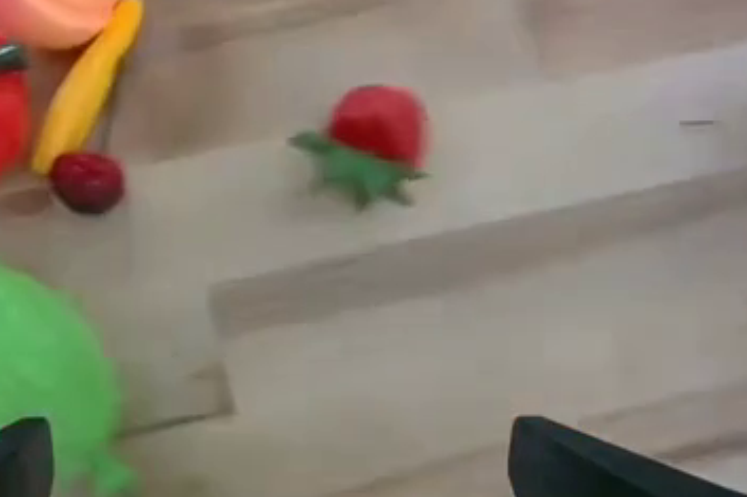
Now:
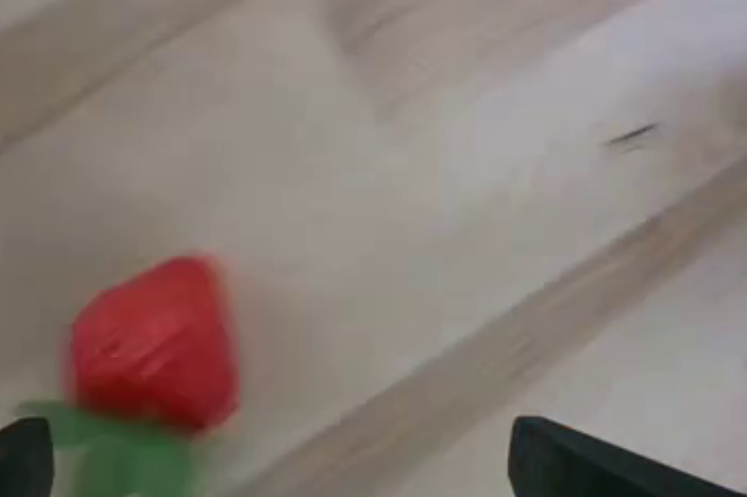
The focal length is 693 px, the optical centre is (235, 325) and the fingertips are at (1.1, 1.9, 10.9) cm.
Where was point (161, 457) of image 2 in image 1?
[373, 169]
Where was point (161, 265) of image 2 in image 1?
[388, 87]
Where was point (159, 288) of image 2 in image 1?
[384, 95]
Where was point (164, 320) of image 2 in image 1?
[384, 107]
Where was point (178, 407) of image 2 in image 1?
[384, 146]
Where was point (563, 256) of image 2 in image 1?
[631, 182]
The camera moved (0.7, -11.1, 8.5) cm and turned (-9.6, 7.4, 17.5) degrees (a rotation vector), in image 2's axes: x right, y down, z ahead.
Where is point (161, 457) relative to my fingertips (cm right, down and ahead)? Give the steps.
In image 1: (373, 169)
Lens distortion: small
With the camera's turn undone = (373, 169) rotated by (9.6, -7.4, -17.5) degrees = (215, 23)
Parallax in y = 23 − 457 = -434 px
Pixels from centre = 23 − 325 = -302 px
Depth = (focal length × move down − pixels from centre × move ahead) / parallax = (693 × (-11.1) − (-302) × 8.5) / (-434) = (-7692.3 − (-2567)) / (-434) = -5125.3 / (-434) = 11.8 cm
Right of the camera = (x − centre x) × depth / focal length = (161 − 235) × 11.8 / 693 = -1.3 cm
Down from the camera = (y − centre y) × depth / focal length = (457 − 325) × 11.8 / 693 = 2.2 cm
Offset = (right, down, depth) − fingertips = (-1.3, 2.2, 11.8) − (1.1, 1.9, 10.9) = (-2.4, 0.3, 0.9) cm
Between the fingers? maybe
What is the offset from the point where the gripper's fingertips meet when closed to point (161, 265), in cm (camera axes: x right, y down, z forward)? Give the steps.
In image 1: (388, 87)
Lens distortion: small
With the camera's turn undone = (388, 87) rotated by (9.6, -7.4, -17.5) degrees = (204, -71)
Parallax in y = -71 − 265 = -336 px
Pixels from centre = -71 − 325 = -396 px
Depth = (focal length × move down − pixels from centre × move ahead) / parallax = (693 × (-11.1) − (-396) × 8.5) / (-336) = (-7692.3 − (-3366)) / (-336) = -4326.3 / (-336) = 12.9 cm
Right of the camera = (x − centre x) × depth / focal length = (161 − 235) × 12.9 / 693 = -1.4 cm
Down from the camera = (y − centre y) × depth / focal length = (265 − 325) × 12.9 / 693 = -1.1 cm
Offset = (right, down, depth) − fingertips = (-1.4, -1.1, 12.9) − (1.1, 1.9, 10.9) = (-2.5, -3.0, 2.0) cm
Between the fingers? no
